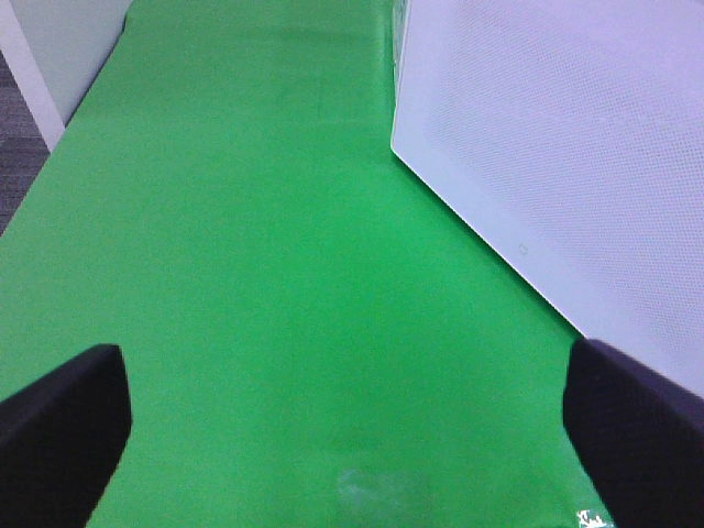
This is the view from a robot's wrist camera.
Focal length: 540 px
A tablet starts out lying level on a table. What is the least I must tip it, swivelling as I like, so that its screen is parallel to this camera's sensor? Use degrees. 39
